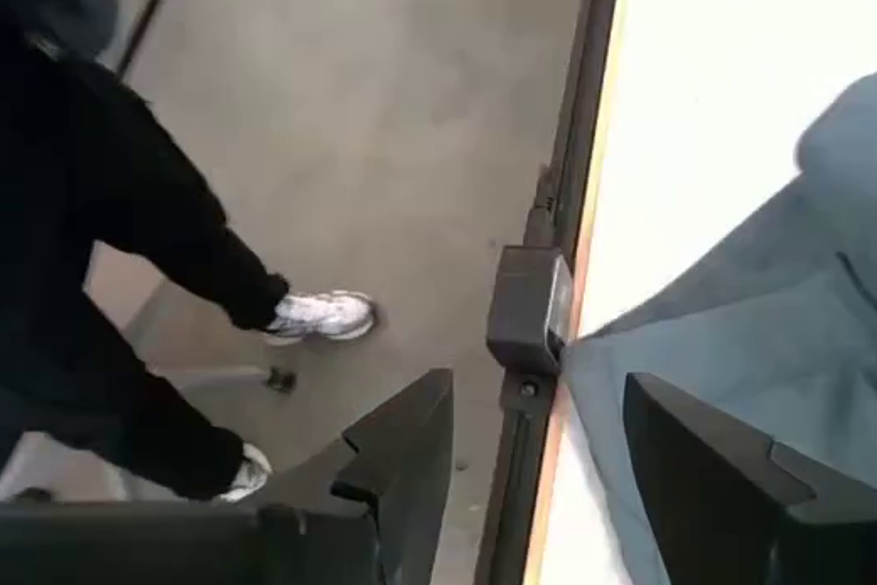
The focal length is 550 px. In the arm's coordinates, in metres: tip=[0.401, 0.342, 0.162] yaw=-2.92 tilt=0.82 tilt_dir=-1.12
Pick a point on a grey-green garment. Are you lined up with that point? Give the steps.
Grey-green garment: pixel (837, 329)
Spot straight below the gripper: (592, 482)
Gap right in the image ≈ 0.106 m
Gap up in the image ≈ 0.055 m
Image right, in the arm's axes = (cos(yaw), sin(yaw)) = (cos(-2.92), sin(-2.92)) = (-0.976, -0.220)
Image up, in the arm's axes = (-sin(yaw), cos(yaw)) = (0.220, -0.976)
Move = gap right × image right + gap up × image up = 0.106 × (-0.976, -0.220) + 0.055 × (0.220, -0.976) = (-0.091, -0.077) m
New position = tip + move = (0.401, 0.342) + (-0.091, -0.077) = (0.310, 0.265) m
Length of the move = √((-0.091)² + (-0.077)²) = 0.119 m
Lined up (within 0.02 m)? 0.119 ≥ 0.02, so no
